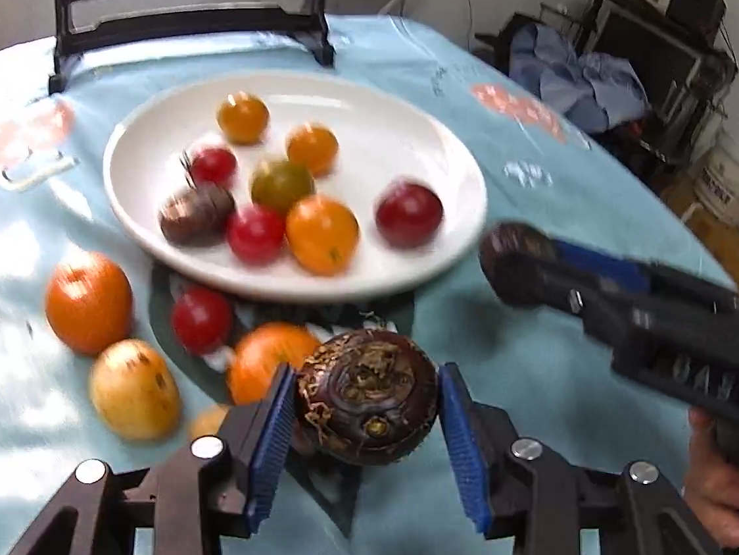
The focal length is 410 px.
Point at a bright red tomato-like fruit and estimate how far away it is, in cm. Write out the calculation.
Position in the image: (407, 208)
Edges: (390, 245), (425, 185)
Span in pixels = √((425 - 390)² + (245 - 185)²) = 69 px
True span ≈ 3.9 cm
Depth = focal length · true span / span in pixels = 410 · 3.9 / 69 = 23.2 cm
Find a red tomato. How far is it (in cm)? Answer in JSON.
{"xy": [202, 315], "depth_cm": 16.8}
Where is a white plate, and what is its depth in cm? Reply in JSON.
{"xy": [385, 137], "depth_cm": 33.4}
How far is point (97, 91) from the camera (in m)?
0.320
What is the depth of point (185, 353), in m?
0.175
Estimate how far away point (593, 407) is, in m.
0.192
